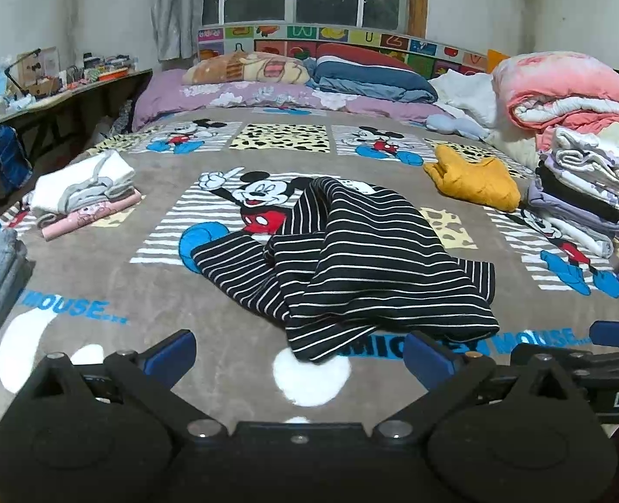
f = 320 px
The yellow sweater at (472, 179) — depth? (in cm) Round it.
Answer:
The scene depth at the yellow sweater at (472, 179) is 59 cm.
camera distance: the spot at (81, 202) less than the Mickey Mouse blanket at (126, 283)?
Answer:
no
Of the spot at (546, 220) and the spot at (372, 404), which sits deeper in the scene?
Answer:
From the camera's viewpoint, the farther of the spot at (546, 220) and the spot at (372, 404) is the spot at (546, 220).
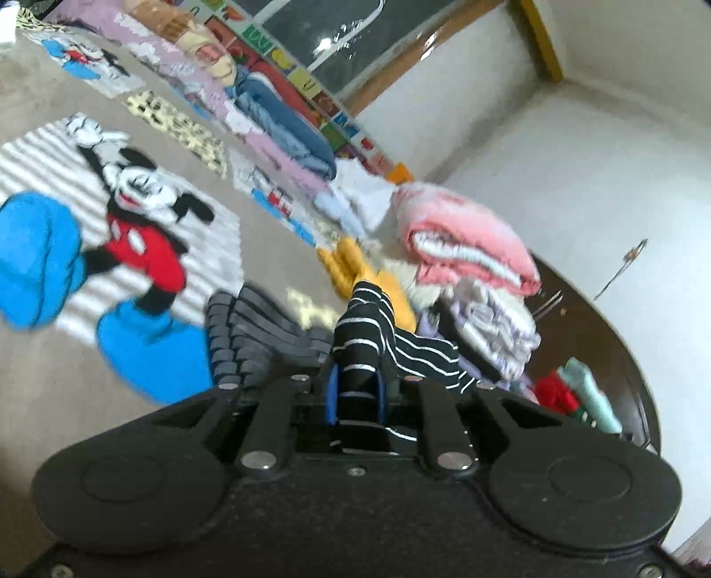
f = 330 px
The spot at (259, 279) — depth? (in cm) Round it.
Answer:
The scene depth at the spot at (259, 279) is 38 cm.
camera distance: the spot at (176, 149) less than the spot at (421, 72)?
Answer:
yes
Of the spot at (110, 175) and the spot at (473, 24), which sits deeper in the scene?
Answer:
From the camera's viewpoint, the farther of the spot at (110, 175) and the spot at (473, 24) is the spot at (473, 24).
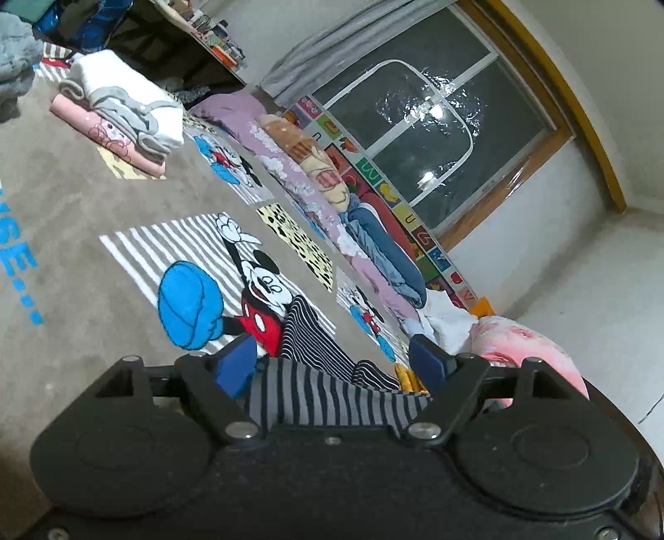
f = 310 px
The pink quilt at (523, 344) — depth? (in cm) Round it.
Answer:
The scene depth at the pink quilt at (523, 344) is 103 cm.
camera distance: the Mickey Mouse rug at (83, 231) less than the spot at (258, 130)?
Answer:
yes
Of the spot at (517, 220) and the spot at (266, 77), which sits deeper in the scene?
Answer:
From the camera's viewpoint, the farther of the spot at (517, 220) and the spot at (266, 77) is the spot at (517, 220).
